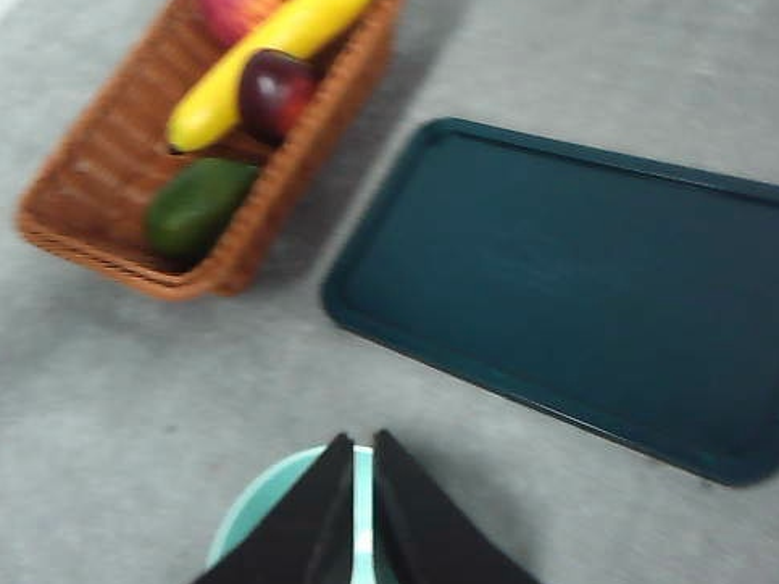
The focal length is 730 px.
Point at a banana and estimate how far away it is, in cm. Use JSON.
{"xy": [270, 39], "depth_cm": 50.3}
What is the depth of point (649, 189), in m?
0.421
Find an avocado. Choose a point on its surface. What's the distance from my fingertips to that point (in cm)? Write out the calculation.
Where the fingertips would meet: pixel (365, 456), depth ≈ 12.3 cm
Avocado: pixel (197, 207), depth ≈ 45.7 cm
Forward = object depth - fingertip depth = 45.7 - 12.3 = 33.4 cm
Right of the fingertips ≈ -10.3 cm
Down from the fingertips ≈ -7.7 cm
Distance = sqrt(forward^2 + right^2 + down^2) = sqrt(33.4^2 + (-10.3)^2 + (-7.7)^2) = 35.8 cm
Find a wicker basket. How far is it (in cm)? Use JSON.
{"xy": [105, 171], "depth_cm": 54.3}
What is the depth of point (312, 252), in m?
0.485
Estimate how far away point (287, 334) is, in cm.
46.0
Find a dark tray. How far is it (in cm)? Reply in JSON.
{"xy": [605, 289], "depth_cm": 40.1}
